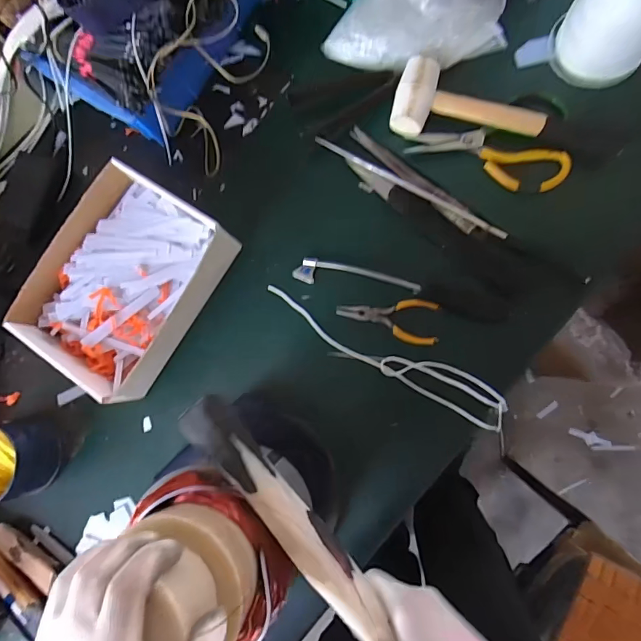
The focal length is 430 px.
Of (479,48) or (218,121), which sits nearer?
(479,48)

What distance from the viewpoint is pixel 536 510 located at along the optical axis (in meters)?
1.142

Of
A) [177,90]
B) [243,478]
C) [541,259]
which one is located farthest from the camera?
[177,90]

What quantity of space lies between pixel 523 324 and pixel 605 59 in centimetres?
31.3

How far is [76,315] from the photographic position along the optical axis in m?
0.518

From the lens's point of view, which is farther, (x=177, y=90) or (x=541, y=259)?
(x=177, y=90)

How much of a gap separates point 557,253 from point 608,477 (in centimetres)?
112.0

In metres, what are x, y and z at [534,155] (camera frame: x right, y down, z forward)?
(0.254, -0.196, 0.504)

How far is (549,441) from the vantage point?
1161 millimetres

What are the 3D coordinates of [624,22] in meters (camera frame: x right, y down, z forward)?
(0.319, -0.312, 0.445)

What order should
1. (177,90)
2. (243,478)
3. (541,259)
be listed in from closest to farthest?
1. (243,478)
2. (541,259)
3. (177,90)

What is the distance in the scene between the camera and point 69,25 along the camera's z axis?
50.4cm

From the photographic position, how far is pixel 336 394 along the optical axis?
0.514m

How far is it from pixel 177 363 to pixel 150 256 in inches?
5.48

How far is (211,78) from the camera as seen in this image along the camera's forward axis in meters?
0.594

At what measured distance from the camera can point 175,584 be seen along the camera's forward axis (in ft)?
0.907

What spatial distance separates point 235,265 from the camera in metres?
0.557

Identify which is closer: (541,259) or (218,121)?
(541,259)

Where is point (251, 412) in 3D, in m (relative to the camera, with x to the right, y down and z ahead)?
(-0.083, 0.109, 0.506)

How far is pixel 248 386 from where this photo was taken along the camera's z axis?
51.7cm

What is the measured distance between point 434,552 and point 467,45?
33.84 inches

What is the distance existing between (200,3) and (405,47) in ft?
0.792

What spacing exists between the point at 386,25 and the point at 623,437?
1245 millimetres
